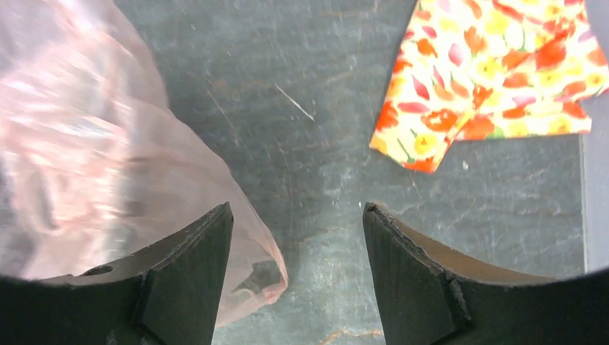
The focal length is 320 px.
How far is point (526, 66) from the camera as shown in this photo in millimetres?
400

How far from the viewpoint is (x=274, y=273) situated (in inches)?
14.38

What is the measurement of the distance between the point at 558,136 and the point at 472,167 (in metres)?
0.124

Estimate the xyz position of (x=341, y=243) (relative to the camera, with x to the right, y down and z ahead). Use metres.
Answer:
(0.045, 0.087, 0.388)

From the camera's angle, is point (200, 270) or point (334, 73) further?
point (334, 73)

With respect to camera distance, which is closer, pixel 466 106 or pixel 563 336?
pixel 563 336

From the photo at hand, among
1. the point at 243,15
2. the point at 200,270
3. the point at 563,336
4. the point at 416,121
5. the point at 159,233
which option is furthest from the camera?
the point at 243,15

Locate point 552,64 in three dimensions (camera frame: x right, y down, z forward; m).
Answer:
(0.310, -0.136, 0.402)

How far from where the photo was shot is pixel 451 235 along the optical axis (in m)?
0.393

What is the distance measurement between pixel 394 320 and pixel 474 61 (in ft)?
1.265

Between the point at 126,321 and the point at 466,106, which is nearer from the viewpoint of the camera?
the point at 126,321

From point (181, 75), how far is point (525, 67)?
17.21 inches

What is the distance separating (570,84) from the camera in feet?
1.300

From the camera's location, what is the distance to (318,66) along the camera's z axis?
1.386 feet

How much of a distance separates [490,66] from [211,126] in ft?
1.164

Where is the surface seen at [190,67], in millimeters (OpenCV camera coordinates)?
(-150, -138, 419)

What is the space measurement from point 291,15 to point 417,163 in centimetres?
25.9

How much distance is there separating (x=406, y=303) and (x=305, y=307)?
12.20 inches

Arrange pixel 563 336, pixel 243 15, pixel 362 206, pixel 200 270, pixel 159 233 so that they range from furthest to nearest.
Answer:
pixel 243 15
pixel 362 206
pixel 159 233
pixel 200 270
pixel 563 336

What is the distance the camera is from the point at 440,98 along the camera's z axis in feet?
1.243

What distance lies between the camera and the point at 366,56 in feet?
1.398

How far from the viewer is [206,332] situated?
0.363 feet

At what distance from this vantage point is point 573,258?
39.2cm
